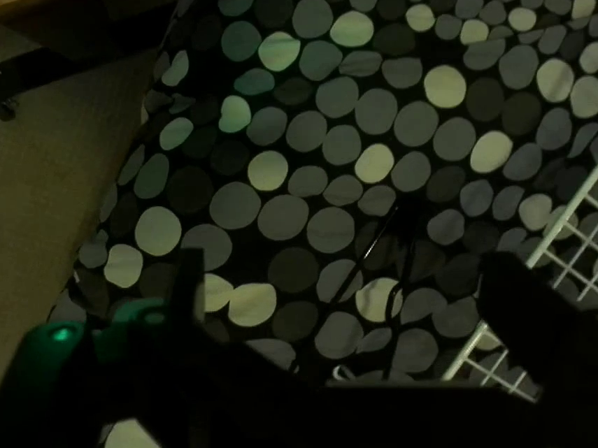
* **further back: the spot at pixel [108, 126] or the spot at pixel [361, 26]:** the spot at pixel [108, 126]
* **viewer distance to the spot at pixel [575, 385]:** 4 inches
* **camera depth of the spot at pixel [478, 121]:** 22 inches
